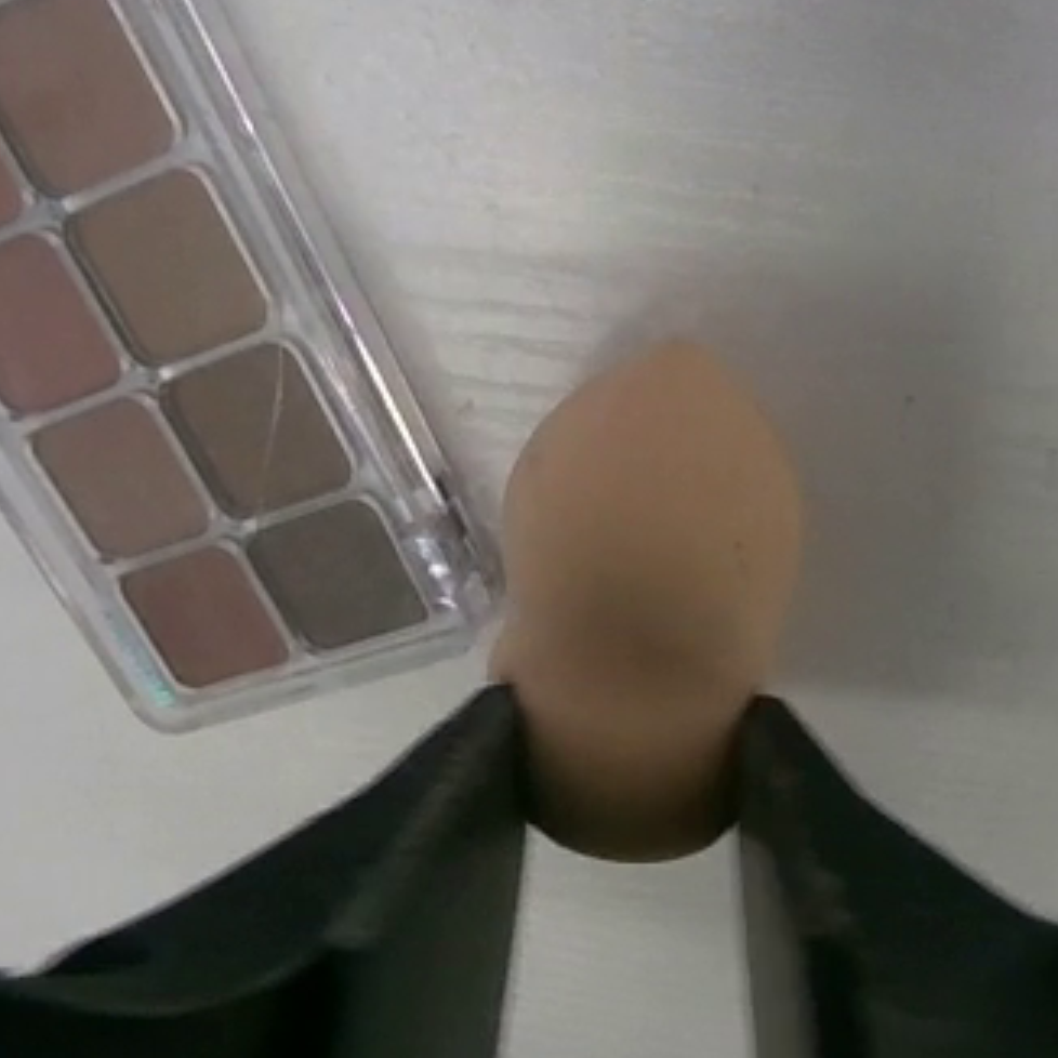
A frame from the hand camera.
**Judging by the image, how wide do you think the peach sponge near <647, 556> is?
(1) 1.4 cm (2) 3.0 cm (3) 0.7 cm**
2

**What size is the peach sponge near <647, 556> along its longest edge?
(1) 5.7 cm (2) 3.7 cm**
1

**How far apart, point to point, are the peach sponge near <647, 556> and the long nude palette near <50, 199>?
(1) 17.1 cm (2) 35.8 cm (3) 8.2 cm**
3

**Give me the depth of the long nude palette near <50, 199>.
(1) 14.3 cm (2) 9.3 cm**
1

